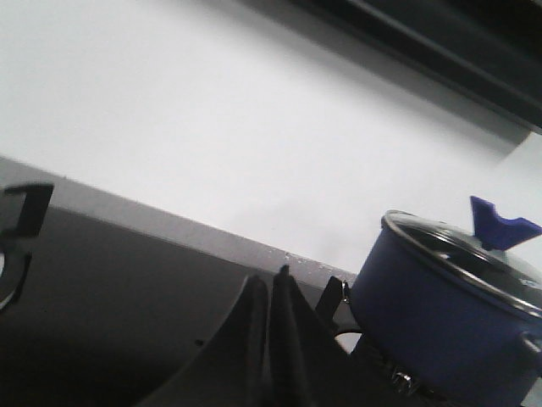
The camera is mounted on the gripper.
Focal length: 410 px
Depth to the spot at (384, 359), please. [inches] 13.0 inches
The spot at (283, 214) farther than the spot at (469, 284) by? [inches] 12.8 inches
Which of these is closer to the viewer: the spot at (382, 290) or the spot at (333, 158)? the spot at (382, 290)
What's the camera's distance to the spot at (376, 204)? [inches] 24.7 inches
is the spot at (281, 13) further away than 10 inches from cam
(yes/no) yes
